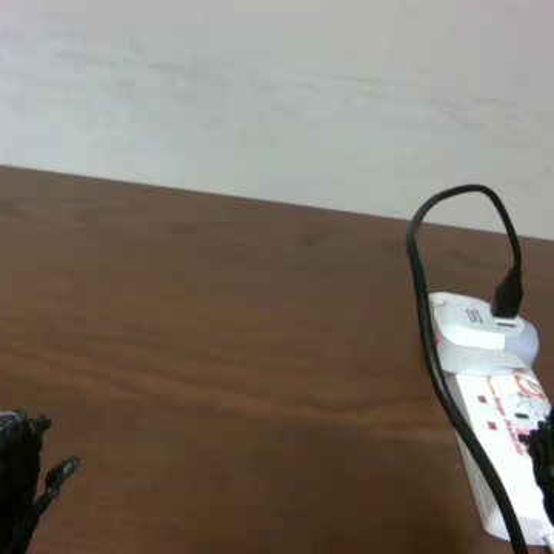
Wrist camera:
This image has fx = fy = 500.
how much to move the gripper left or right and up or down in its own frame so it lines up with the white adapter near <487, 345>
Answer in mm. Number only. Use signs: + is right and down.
[138, 110]
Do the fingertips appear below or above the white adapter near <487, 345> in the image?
below
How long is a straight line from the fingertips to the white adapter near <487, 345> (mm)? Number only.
276
